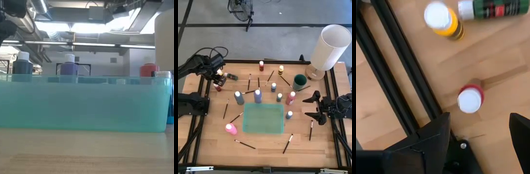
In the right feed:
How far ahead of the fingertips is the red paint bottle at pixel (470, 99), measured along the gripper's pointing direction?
2.8 in
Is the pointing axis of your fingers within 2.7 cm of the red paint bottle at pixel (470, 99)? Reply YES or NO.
YES
